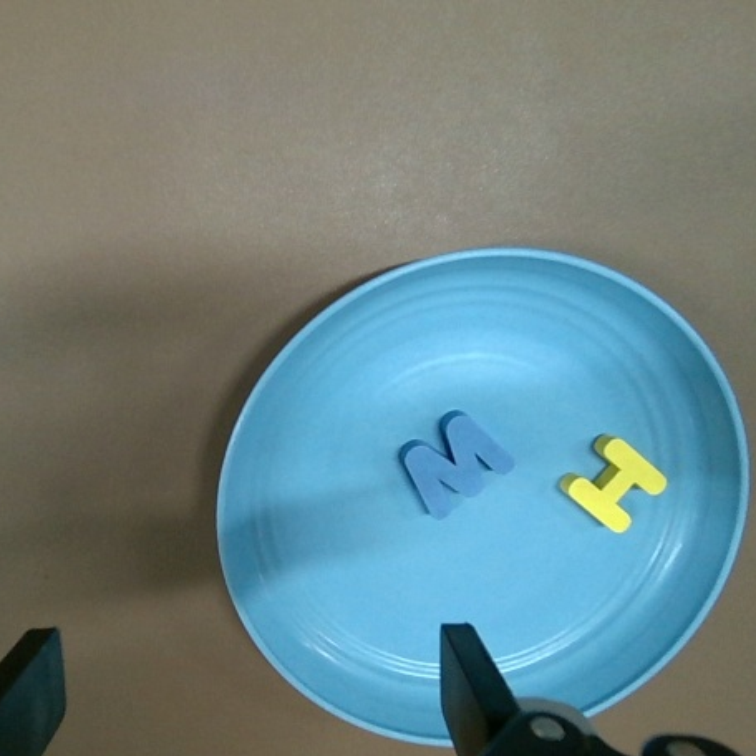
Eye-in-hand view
fingertips to the blue plate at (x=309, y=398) along approach axis (cm): 8.5
Fingers up or down in cam image for the blue plate: up
the blue plate L/R of the fingertips: right
